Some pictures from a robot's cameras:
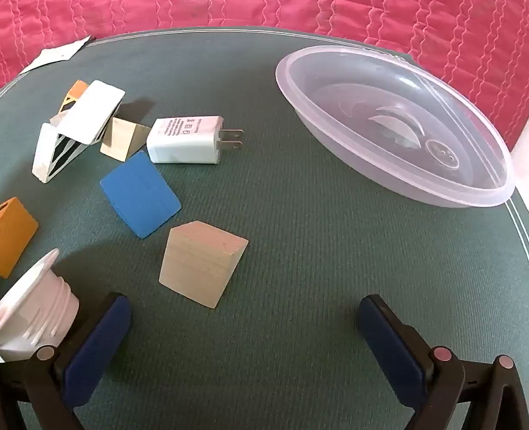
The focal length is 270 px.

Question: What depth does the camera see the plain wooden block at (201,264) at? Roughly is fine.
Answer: Maybe 109 mm.

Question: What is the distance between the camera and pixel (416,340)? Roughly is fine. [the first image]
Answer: Looks like 73 mm.

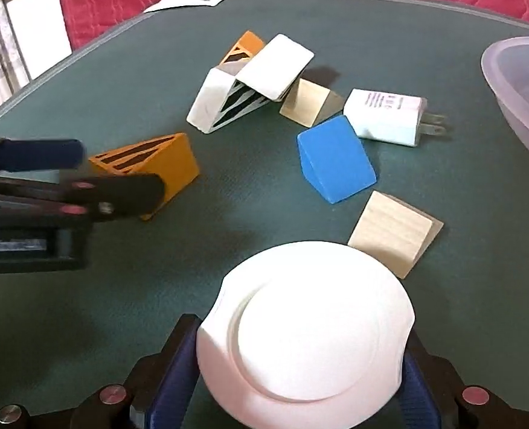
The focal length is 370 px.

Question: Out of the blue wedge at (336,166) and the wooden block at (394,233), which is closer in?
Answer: It's the wooden block.

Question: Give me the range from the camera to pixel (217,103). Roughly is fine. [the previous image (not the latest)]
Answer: Somewhere near 214 mm.

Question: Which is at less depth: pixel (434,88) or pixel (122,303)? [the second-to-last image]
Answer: Pixel (122,303) is nearer the lens.

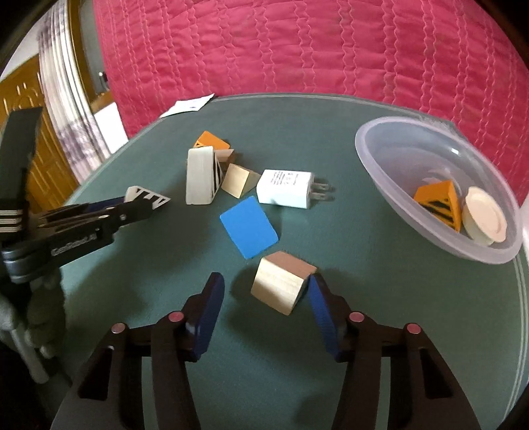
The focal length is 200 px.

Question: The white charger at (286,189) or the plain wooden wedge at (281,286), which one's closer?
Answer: The plain wooden wedge is closest.

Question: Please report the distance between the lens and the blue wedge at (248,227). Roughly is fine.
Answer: 145 mm, roughly.

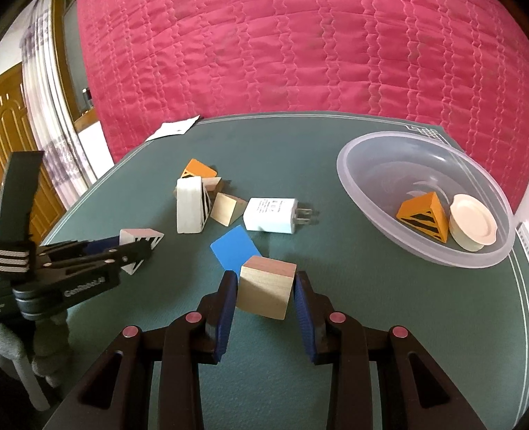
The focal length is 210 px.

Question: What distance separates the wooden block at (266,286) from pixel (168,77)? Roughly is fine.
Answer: Somewhere around 651 mm.

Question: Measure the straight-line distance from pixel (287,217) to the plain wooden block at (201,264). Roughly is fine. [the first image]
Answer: 57 mm or so.

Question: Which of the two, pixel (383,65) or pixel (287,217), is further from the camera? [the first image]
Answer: Farther: pixel (383,65)

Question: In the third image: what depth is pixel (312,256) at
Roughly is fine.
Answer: The camera is 139 mm from pixel (312,256).

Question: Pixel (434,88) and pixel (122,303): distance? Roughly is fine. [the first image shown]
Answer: Best guess: 342 mm.

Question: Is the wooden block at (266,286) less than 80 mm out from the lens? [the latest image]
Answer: No.

